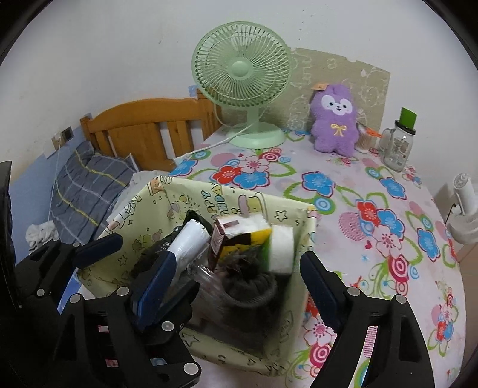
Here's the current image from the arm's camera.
How far should the jaws open to grab the yellow-green sponge? Reply in plain English.
Answer: I'd put it at 2.8 cm.
Checking: how far is the yellow-green sponge from my camera right now? Reply in plain English.
Answer: Roughly 16.2 cm.
Which of the red-white carton or the green desk fan is the shorter distance from the camera? Reply in plain English.
Answer: The red-white carton is the nearer one.
Can you tell how far the white roll is from the camera? Reply in plain English.
Answer: 16.6 cm, roughly.
Say the depth of the purple plush toy. Reply in plain English.
Answer: It's roughly 39.9 cm from the lens.
